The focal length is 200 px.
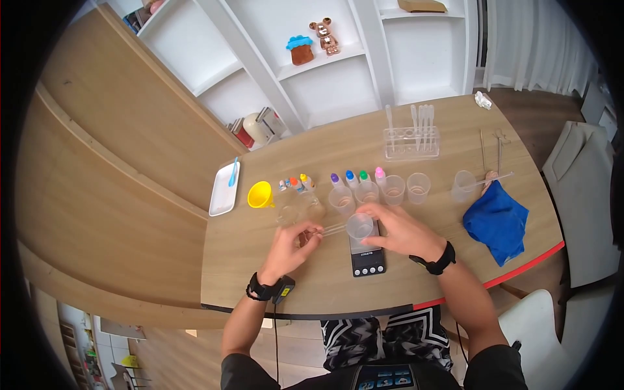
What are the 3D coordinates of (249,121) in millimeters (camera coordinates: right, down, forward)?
(-634, -683, 1600)

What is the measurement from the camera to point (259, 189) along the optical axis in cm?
44.0

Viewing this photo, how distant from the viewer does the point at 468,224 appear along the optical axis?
0.343m

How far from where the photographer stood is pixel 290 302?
43.7 cm

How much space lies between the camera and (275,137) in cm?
169.4

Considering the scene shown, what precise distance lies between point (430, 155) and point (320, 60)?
112.0cm

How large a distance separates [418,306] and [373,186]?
0.296m

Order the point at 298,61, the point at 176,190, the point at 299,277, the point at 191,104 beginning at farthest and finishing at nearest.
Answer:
the point at 298,61 → the point at 191,104 → the point at 176,190 → the point at 299,277

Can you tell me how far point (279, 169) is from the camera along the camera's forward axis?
646 millimetres

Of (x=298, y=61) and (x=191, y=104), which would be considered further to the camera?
(x=298, y=61)

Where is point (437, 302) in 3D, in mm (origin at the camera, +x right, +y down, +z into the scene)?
(249, 221, 333)

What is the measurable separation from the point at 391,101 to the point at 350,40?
1.937 feet

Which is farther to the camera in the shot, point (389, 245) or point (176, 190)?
point (176, 190)

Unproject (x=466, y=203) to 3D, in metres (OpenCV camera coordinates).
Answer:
(0.346, 0.012, 0.384)

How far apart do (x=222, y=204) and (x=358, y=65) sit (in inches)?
51.61

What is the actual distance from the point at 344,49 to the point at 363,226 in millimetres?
1280

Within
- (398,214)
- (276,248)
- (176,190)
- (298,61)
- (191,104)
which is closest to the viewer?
(398,214)

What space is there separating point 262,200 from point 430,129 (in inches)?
16.92

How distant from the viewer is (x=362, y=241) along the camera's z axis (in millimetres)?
373

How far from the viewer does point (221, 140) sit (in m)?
1.032

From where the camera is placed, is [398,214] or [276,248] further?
[276,248]

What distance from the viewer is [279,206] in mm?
574

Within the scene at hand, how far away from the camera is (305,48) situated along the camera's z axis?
1065 mm
